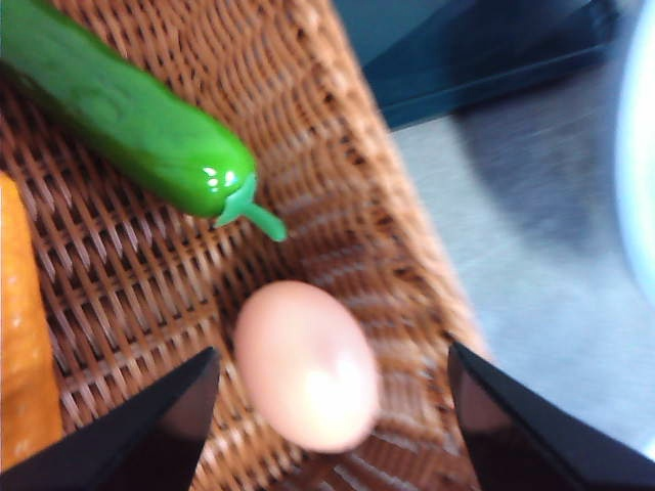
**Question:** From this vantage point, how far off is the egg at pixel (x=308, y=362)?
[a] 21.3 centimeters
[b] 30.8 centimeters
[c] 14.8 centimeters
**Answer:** c

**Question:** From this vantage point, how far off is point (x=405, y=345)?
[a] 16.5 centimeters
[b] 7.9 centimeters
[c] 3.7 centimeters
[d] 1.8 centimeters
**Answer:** a

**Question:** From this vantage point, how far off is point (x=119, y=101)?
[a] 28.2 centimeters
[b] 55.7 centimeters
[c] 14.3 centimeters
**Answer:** c

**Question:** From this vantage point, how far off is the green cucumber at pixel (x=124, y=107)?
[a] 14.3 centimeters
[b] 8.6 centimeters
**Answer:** a

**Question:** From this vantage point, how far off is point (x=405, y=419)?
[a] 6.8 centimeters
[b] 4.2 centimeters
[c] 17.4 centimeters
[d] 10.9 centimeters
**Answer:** c

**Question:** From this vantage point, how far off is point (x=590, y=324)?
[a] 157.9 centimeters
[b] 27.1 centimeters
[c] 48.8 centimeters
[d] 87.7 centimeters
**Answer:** b

